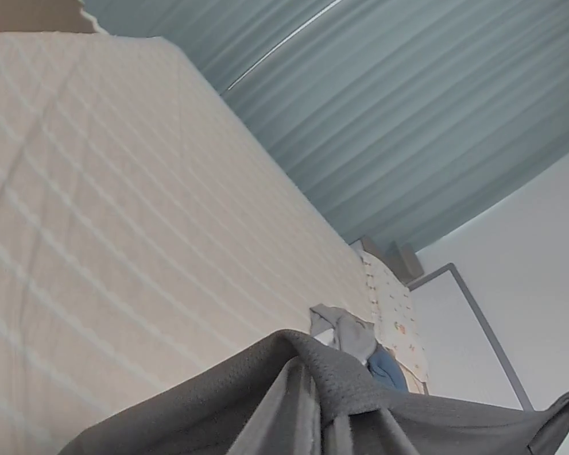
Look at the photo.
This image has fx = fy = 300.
Input: Next, the distance between pixel <480, 95> and pixel <405, 313>. Use m.
Output: 1.38 metres
Input: is pixel <100, 98> more distant from the lens than pixel <58, 338>
Write 1 for yes and 0 for no.
Output: 1
Input: Checking: how far is pixel <477, 42> from my camera right now (m)?
Output: Around 1.30 metres.
Input: depth of pixel <316, 285>
Use m.
Output: The camera is 1.08 metres from pixel <316, 285>.
Input: At what distance from the camera does pixel <480, 95> appear (m)?
Output: Estimated at 1.46 metres.
Input: Let me know the depth of pixel <318, 74>. Use m.
Output: Somewhere near 1.51 metres.
Input: Let me know the depth of pixel <405, 313>. Use m.
Output: I'd estimate 1.49 metres.
